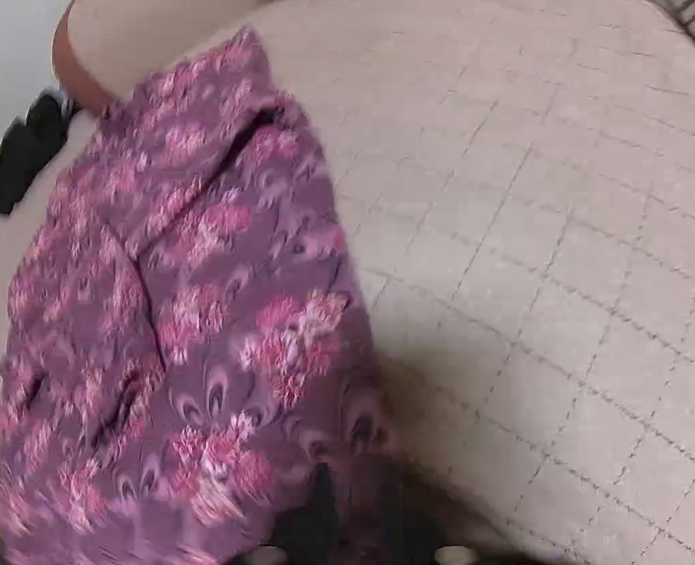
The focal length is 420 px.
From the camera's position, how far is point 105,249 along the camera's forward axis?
0.358m

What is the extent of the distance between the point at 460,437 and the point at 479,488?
25mm

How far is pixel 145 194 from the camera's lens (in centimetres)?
38.1

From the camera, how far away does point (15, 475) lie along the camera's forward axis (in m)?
0.297

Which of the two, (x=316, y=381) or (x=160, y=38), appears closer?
(x=316, y=381)

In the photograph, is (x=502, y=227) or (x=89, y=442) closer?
(x=502, y=227)

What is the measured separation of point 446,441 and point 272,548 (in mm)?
121

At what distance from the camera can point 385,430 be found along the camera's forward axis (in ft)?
0.610

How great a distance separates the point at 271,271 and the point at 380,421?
115 mm

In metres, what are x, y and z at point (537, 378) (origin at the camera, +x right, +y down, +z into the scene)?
(0.086, 0.040, 0.169)

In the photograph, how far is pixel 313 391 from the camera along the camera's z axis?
0.208 metres

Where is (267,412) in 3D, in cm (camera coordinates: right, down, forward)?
(-4.4, 7.0, 21.4)

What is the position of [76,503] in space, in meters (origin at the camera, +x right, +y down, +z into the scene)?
(-0.228, 0.169, 0.253)

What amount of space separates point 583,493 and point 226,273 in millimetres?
239

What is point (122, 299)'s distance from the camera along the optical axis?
30.2 centimetres

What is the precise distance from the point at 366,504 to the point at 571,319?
129mm

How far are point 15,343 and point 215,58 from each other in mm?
399

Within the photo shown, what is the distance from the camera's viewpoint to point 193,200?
0.322 m

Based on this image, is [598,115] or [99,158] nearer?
[598,115]

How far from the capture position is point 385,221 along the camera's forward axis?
0.792 ft

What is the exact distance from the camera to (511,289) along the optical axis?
0.629ft

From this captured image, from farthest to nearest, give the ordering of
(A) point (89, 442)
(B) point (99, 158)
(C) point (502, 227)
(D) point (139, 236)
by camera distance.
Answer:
(B) point (99, 158), (D) point (139, 236), (A) point (89, 442), (C) point (502, 227)

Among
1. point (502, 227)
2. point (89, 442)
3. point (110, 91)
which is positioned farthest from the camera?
point (110, 91)
